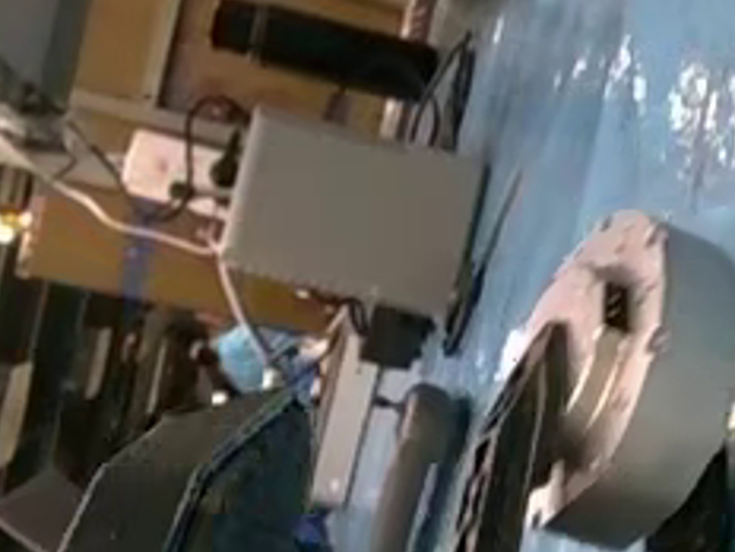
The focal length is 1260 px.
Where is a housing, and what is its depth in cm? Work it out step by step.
Location: (651, 356)
Endpoints: (578, 541), (668, 226)
Apparent span = sqrt((668 - 578)^2 + (541 - 226)^2) = 328 px
True span: about 8.4 cm
Distance = focal length * true span / apparent span = 1260 * 8.4 / 328 = 32.3 cm
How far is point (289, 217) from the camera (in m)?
0.824
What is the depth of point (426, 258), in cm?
84.3
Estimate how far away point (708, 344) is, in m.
0.311
